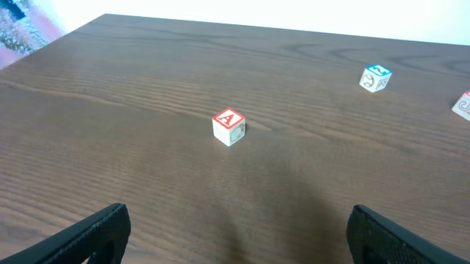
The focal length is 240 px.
How far off is the block at (229, 119) from the hand's fingertips, in mm?
200
